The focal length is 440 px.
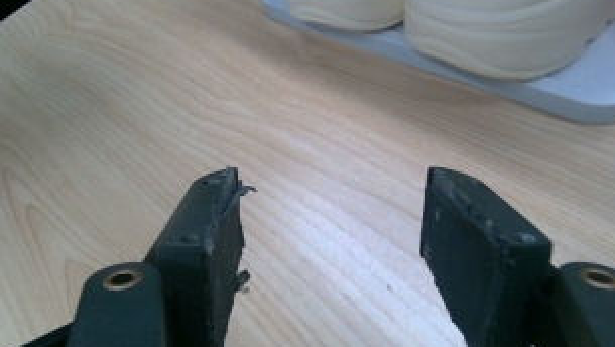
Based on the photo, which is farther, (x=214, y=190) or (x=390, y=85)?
(x=390, y=85)

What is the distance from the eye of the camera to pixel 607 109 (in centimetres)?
19.0

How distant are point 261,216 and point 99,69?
20.4 cm

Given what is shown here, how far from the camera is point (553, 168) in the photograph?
19.0 centimetres

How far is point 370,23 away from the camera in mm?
242

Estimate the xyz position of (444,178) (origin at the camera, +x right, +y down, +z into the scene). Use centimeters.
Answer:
(3.0, 0.1, 9.5)

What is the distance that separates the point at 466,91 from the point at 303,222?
0.108 metres

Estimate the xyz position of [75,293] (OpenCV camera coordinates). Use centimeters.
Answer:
(-11.6, 6.0, 21.4)

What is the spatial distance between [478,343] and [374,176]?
13.7 centimetres

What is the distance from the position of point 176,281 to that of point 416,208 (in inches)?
5.56

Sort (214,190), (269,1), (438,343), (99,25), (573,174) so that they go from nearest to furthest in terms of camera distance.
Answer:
(214,190)
(438,343)
(573,174)
(269,1)
(99,25)

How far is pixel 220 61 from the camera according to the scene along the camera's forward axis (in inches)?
11.65

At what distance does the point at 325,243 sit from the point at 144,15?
27.1 cm

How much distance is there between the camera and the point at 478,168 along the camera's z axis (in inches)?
7.85

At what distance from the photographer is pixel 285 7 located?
29.3cm

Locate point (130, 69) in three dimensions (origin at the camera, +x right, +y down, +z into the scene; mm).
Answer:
(-130, -76, 319)

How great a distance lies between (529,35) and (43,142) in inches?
11.68

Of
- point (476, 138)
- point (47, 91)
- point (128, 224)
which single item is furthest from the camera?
point (47, 91)

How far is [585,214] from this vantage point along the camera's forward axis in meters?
0.176

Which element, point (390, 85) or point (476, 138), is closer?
point (476, 138)

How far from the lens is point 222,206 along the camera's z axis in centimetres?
8.8

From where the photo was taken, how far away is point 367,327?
6.72 inches
